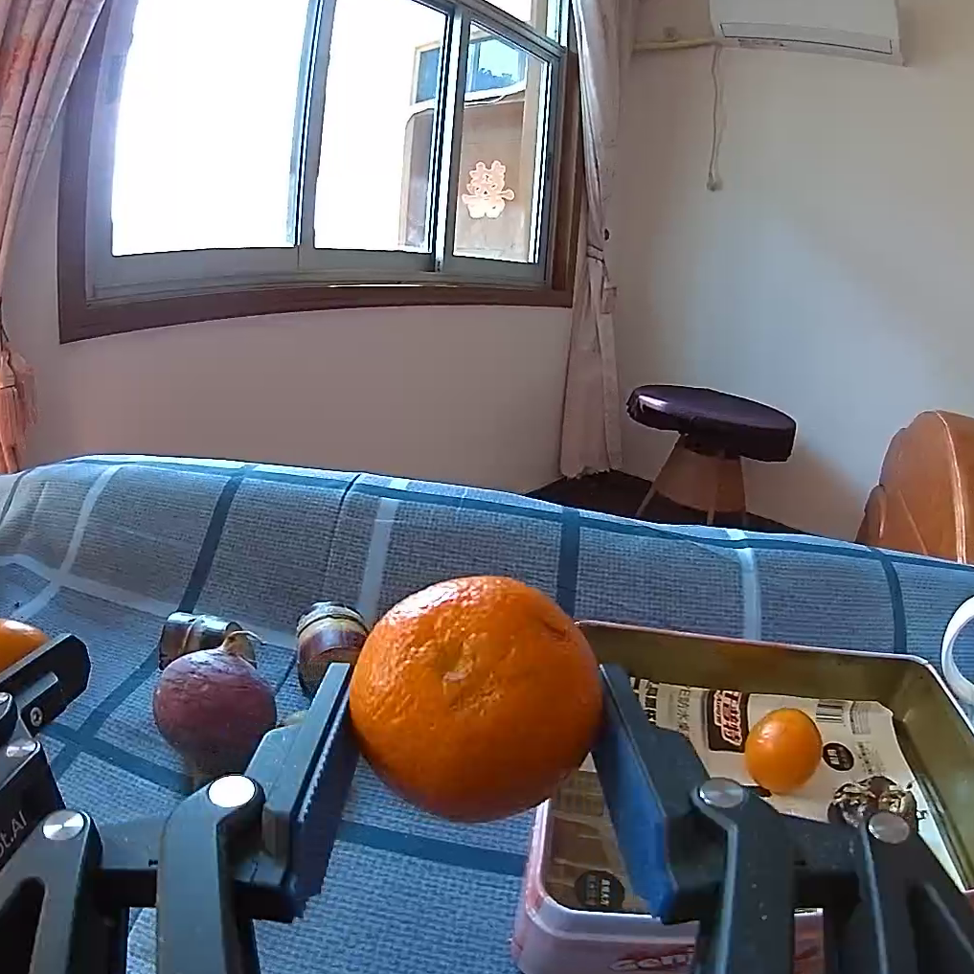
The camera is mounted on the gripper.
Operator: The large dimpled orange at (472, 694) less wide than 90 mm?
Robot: Yes
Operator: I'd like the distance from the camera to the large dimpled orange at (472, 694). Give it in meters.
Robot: 0.092 m
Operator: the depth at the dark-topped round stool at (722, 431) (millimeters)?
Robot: 1750 mm
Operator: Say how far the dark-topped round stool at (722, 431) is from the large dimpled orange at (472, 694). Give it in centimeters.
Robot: 187.5 cm
